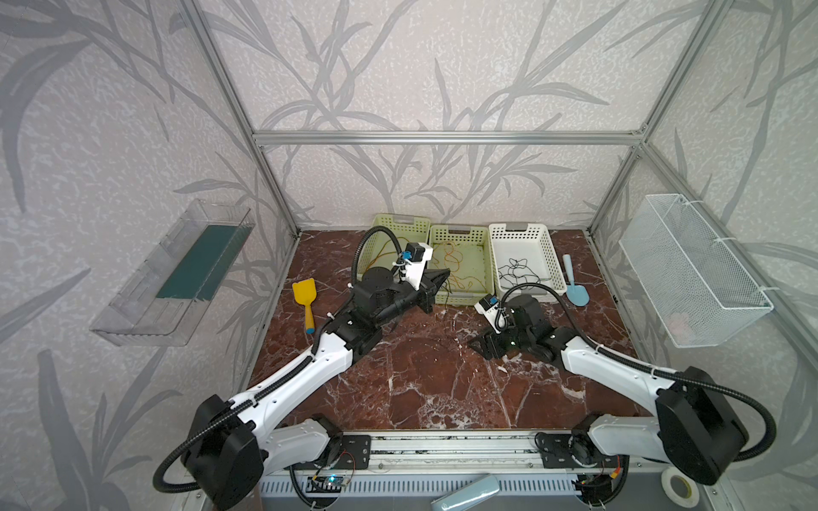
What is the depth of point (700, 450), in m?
0.408
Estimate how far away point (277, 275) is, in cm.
115.3
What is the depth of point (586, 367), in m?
0.572
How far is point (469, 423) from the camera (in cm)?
79.8
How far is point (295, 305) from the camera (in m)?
1.015
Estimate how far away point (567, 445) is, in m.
0.756
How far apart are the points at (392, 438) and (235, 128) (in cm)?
96.2
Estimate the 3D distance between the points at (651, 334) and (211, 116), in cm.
140.4
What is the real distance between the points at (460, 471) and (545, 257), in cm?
71.8
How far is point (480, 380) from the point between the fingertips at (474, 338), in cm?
12.3
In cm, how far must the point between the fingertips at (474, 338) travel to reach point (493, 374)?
12.6
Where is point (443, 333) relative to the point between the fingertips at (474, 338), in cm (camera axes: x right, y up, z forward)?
-8.0, -1.3, 10.5
